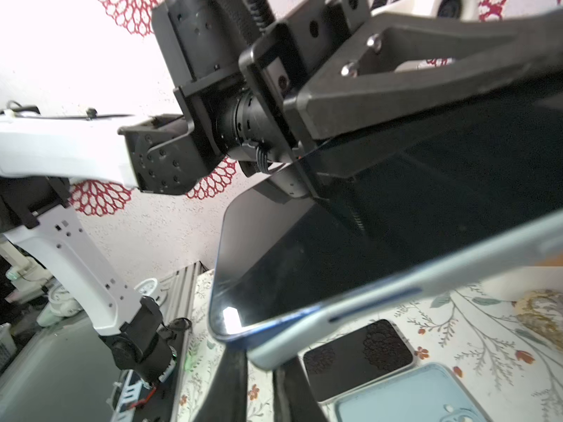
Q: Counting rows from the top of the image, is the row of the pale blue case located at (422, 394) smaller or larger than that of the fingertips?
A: larger
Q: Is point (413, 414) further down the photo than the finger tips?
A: yes
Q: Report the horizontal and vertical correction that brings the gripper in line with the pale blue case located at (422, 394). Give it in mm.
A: 197 mm to the right, then 235 mm down
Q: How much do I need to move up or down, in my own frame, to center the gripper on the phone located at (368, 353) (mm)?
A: 245 mm down
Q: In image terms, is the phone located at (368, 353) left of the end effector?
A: no
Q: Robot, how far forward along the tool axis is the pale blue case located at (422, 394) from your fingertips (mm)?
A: 102 mm
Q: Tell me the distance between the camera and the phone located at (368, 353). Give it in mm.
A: 344 mm
